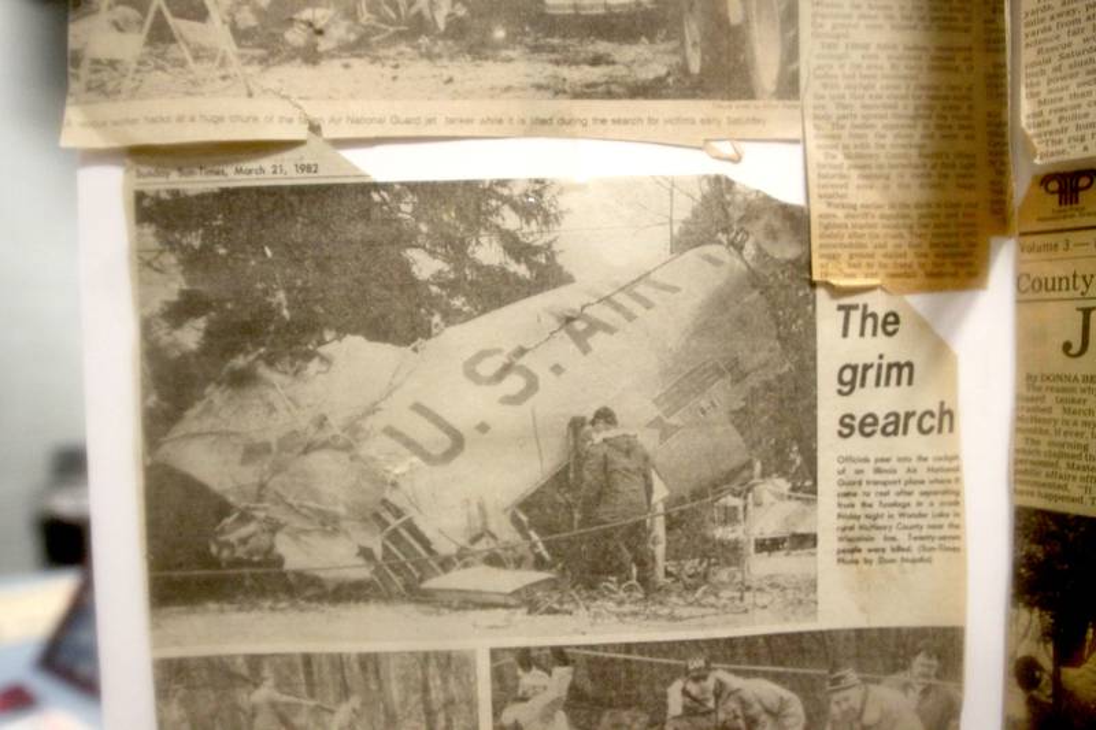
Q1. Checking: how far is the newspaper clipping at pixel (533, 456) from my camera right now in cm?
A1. roughly 29.2 cm

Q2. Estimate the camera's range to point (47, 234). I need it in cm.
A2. roughly 29.2 cm

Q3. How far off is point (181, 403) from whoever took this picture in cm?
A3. roughly 28.7 cm

